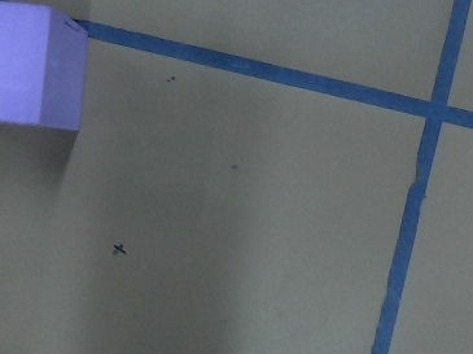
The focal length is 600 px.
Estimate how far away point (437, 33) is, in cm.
36.0
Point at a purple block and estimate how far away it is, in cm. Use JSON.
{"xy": [4, 61], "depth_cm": 30.2}
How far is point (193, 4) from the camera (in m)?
0.36
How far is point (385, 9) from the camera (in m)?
0.36
